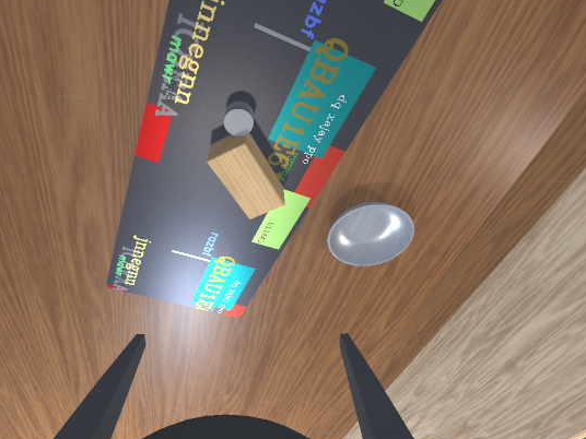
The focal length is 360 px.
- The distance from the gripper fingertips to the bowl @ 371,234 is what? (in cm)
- I estimate 38.6cm.
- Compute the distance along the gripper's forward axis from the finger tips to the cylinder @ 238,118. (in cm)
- The cylinder @ 238,118: 25.6cm.
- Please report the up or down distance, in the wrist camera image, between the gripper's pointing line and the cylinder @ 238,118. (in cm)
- Jog 6.0cm up.
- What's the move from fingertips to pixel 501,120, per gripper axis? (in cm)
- Estimate: 27.8cm to the right, 5.4cm up and 28.5cm forward.
